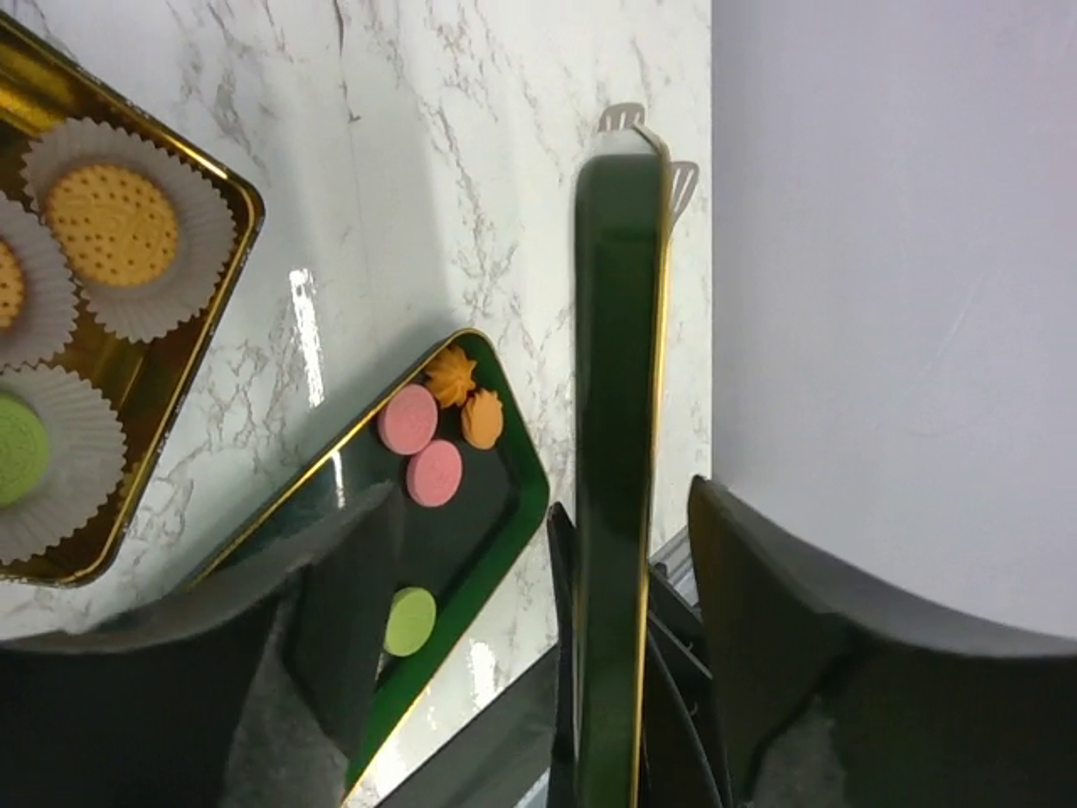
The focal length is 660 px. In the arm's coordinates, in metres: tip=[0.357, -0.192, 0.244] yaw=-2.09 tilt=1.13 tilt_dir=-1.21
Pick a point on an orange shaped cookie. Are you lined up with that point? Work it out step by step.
Orange shaped cookie: pixel (450, 382)
Where the gripper would land if lowered straight down: (175, 425)
Gap right in the image ≈ 0.192 m
Gap up in the image ≈ 0.003 m
Image right, in the arm's axes = (cos(yaw), sin(yaw)) = (cos(-2.09), sin(-2.09)) = (-0.496, -0.868)
Image up, in the arm's axes = (-sin(yaw), cos(yaw)) = (0.868, -0.496)
Move = gap right × image right + gap up × image up = 0.192 × (-0.496, -0.868) + 0.003 × (0.868, -0.496) = (-0.093, -0.168) m
Goal = tip + move = (0.357, -0.192) + (-0.093, -0.168) = (0.264, -0.360) m
Distance to move = √((-0.093)² + (-0.168)²) = 0.192 m
Lined up (within 0.02 m)? 0.192 ≥ 0.02, so no
